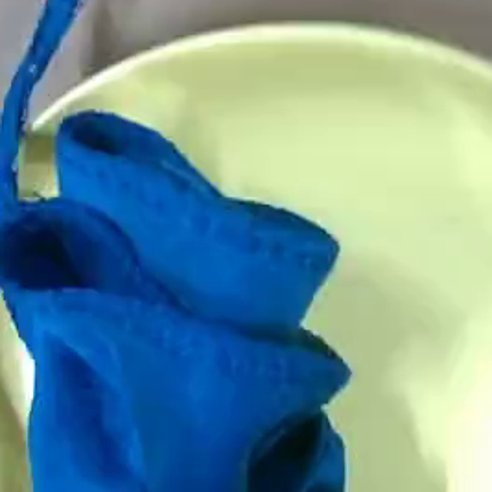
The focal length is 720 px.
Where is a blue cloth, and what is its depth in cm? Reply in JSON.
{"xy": [155, 290], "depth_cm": 12.7}
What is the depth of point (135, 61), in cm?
14.6
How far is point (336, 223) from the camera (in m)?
0.167
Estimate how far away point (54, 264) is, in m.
0.136
